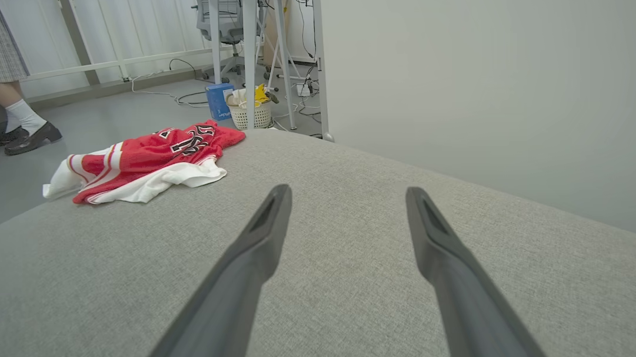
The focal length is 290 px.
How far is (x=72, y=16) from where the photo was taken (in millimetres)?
2230

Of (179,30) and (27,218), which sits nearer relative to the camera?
(27,218)

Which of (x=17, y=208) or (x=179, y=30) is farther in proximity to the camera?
(x=179, y=30)

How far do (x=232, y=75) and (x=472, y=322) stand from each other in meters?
3.137

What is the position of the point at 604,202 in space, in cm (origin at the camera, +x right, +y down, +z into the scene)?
(47.1, 4.0, 43.5)

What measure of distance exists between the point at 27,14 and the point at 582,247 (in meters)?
3.204

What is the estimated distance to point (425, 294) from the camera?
0.219m

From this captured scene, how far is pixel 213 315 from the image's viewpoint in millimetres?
64

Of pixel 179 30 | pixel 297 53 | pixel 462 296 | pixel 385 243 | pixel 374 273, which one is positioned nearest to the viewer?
pixel 462 296

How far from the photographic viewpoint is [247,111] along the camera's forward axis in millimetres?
1310

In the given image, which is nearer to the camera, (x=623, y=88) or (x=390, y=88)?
(x=623, y=88)

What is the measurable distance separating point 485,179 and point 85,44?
305.6 centimetres

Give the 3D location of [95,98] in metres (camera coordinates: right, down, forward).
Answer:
(-1.921, -0.694, 2.556)

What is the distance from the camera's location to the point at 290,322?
0.702 ft

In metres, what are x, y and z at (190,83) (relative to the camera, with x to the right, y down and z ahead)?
(-1.200, -0.901, 2.787)

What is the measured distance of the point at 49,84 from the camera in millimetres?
2313

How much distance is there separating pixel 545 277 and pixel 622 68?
36.1 centimetres

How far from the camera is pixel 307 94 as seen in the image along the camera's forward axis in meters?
2.187

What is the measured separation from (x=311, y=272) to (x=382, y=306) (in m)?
0.065

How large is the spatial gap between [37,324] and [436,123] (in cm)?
64.3

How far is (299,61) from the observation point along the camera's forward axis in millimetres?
3200

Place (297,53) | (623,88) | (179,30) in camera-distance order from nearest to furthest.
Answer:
(623,88) < (179,30) < (297,53)

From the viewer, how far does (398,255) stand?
0.838 feet
